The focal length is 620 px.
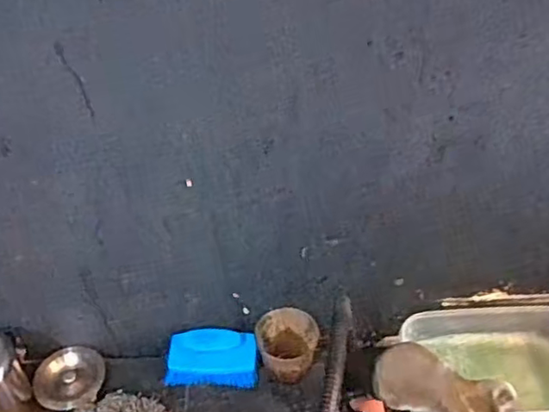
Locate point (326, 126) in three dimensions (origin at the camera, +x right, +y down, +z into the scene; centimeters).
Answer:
(4.6, -7.1, 56.0)

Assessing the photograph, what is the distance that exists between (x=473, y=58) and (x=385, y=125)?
0.293 ft

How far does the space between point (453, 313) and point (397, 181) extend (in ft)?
0.745

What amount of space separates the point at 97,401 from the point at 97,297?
120 mm

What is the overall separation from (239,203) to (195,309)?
0.185m

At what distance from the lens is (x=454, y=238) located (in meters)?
0.680

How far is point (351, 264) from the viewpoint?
692mm

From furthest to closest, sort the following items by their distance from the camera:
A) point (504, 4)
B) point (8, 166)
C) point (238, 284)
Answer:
point (238, 284)
point (8, 166)
point (504, 4)

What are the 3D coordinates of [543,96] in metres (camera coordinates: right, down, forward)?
(0.233, -0.095, 0.547)

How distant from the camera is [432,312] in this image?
0.713 meters

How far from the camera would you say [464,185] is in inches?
24.56

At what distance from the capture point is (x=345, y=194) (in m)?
0.619

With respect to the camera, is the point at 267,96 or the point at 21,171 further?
the point at 21,171

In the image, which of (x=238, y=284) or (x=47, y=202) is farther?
(x=238, y=284)

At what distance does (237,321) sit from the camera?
2.451ft

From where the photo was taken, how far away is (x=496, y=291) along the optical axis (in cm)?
72.8

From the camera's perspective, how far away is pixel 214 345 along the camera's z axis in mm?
743

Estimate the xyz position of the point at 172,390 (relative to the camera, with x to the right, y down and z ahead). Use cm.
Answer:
(-12.6, 22.9, 75.3)

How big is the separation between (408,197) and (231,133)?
0.191m

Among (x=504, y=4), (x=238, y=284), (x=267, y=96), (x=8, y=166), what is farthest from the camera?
(x=238, y=284)

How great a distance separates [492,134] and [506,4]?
0.126 m

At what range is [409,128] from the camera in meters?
0.562

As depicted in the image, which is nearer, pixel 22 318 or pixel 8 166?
pixel 8 166
